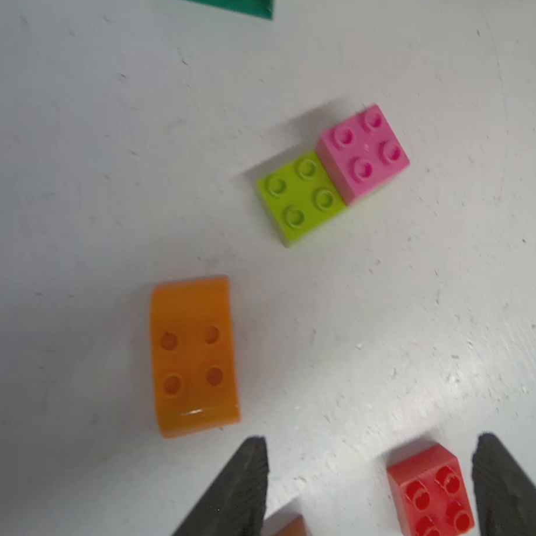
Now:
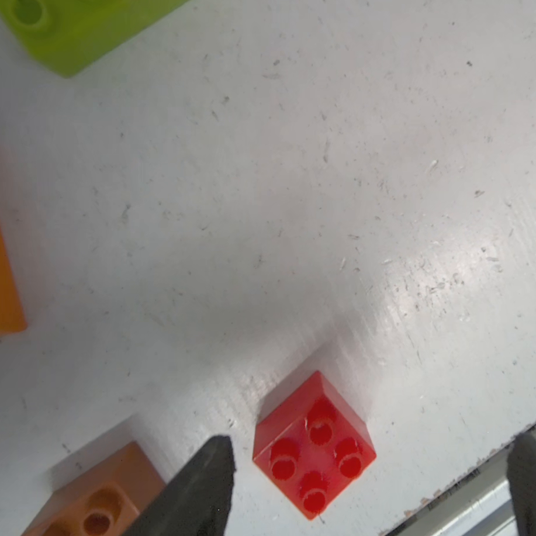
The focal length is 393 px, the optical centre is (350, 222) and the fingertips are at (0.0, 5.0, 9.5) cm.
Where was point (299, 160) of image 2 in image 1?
[421, 302]
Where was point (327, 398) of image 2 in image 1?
[448, 467]
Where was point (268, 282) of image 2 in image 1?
[400, 389]
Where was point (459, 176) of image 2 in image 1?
[521, 315]
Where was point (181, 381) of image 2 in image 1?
[337, 466]
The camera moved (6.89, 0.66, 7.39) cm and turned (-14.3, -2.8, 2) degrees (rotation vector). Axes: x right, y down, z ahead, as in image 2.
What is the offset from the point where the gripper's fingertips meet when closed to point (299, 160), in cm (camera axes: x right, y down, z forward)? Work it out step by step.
In image 1: (421, 302)
Lens distortion: small
Without the rotation = (421, 302) rotated by (14.3, 2.8, -2) degrees = (441, 200)
Disparity in x = 441 − 299 = 142 px
Pixels from centre = 441 − 350 = 91 px
Depth = (focal length × move right − pixels from centre × move ahead) / disparity = (393 × 6.89 − 91 × 7.39) / 142 = (2707.77 − 672.49) / 142 = 2035.28 / 142 = 14.3 cm
Right of the camera ≈ -1.9 cm
Down from the camera ≈ -2.1 cm
From the fingertips = (right, down, depth) − fingertips = (-1.9, -2.1, 14.3) − (0.0, 5.0, 9.5) = (-1.9, -7.1, 4.8) cm
Between the fingers? no
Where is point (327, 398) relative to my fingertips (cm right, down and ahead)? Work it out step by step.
In image 1: (448, 467)
Lens distortion: small
Without the rotation = (448, 467) rotated by (14.3, 2.8, -2) degrees = (463, 346)
Disparity in x = 463 − 327 = 136 px
Pixels from centre = 463 − 350 = 113 px
Depth = (focal length × move right − pixels from centre × move ahead) / disparity = (393 × 6.89 − 113 × 7.39) / 136 = (2707.77 − 835.07) / 136 = 1872.7 / 136 = 13.8 cm
Right of the camera ≈ -0.9 cm
Down from the camera ≈ 5.8 cm
From the fingertips = (right, down, depth) − fingertips = (-0.9, 5.8, 13.8) − (0.0, 5.0, 9.5) = (-0.9, 0.8, 4.3) cm
Between the fingers? no
